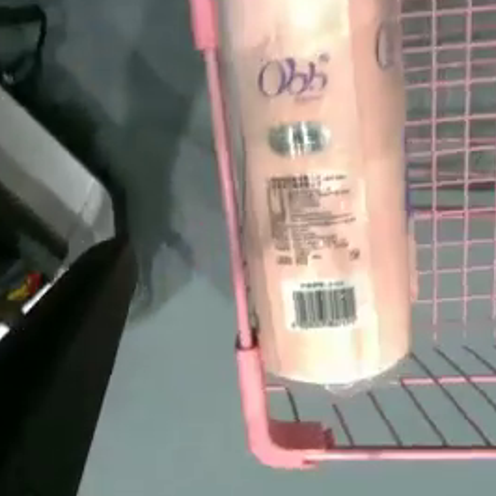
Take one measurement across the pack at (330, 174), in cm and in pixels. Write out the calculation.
True span ≈ 7.4 cm
Edge pixels: (245, 183), (403, 168)
Span in the image = √((403 - 245)² + (183 - 168)²) = 159 px
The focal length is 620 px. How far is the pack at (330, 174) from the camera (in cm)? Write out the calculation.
Depth = focal length · true span / span in the image = 620 · 7.4 / 159 = 28.9 cm
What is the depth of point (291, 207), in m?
0.278
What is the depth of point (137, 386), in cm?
102.6
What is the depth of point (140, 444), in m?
1.076
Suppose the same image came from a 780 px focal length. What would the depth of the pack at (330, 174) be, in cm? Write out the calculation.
Depth = focal length · true span / span in the image = 780 · 7.4 / 159 = 36.3 cm
